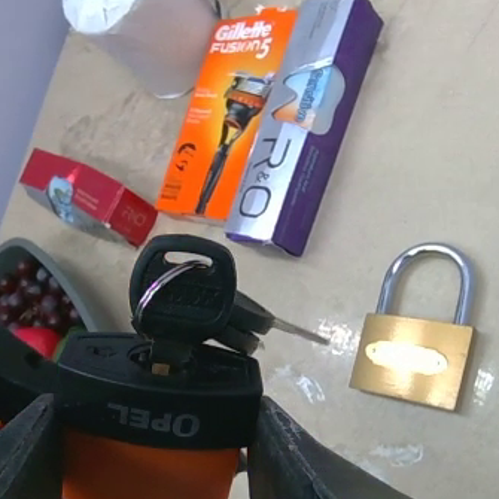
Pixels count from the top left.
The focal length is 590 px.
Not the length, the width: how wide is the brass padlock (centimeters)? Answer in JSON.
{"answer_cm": 5.7}

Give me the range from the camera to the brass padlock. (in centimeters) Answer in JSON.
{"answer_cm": 35.1}

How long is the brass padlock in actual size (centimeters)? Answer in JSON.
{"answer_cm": 10.0}

